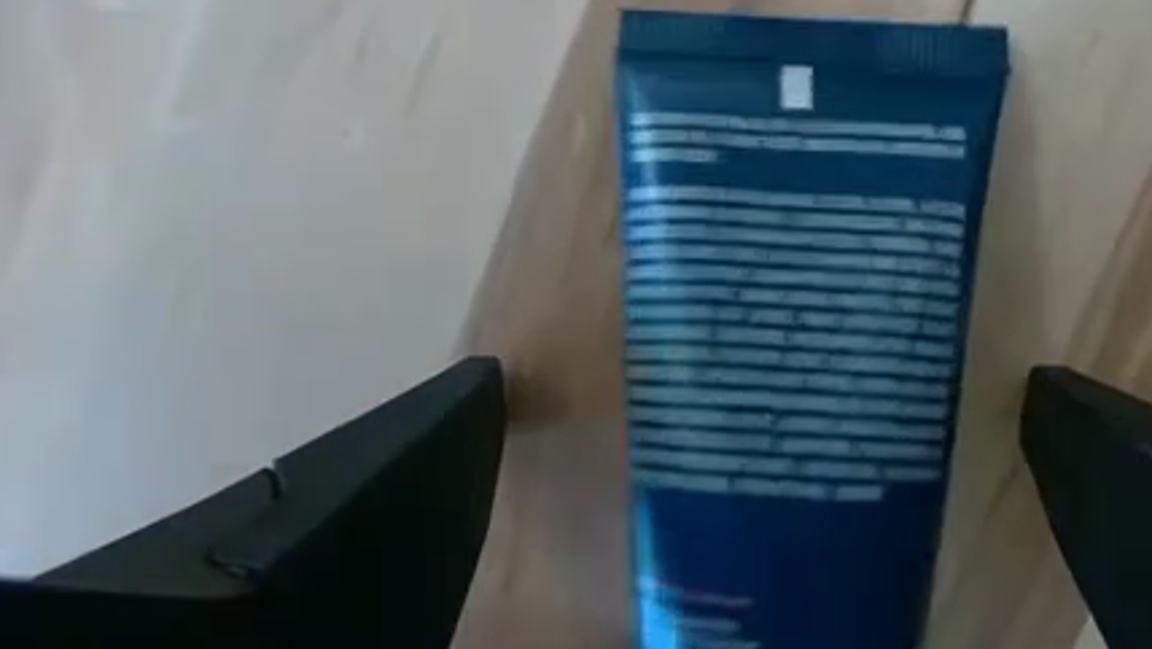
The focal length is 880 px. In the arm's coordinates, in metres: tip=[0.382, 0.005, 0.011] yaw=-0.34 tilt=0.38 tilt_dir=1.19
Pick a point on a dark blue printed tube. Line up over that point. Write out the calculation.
Dark blue printed tube: at (806, 127)
Going straight down, the gripper lands at: (769, 417)
Error right in the image ≈ 0.003 m
Error up in the image ≈ 0.034 m
Image right, in the arm's axes = (cos(yaw), sin(yaw)) = (cos(-0.34), sin(-0.34)) = (0.943, -0.333)
Image up, in the arm's axes = (-sin(yaw), cos(yaw)) = (0.333, 0.943)
Move = error right × image right + error up × image up = 0.003 × (0.943, -0.333) + 0.034 × (0.333, 0.943) = (0.014, 0.031) m
Target = tip + move = (0.382, 0.005) + (0.014, 0.031) = (0.396, 0.036) m
Distance to move = √(0.014² + 0.031²) = 0.034 m
Lined up to begin with (within 0.02 m)? 0.034 ≥ 0.02, so no
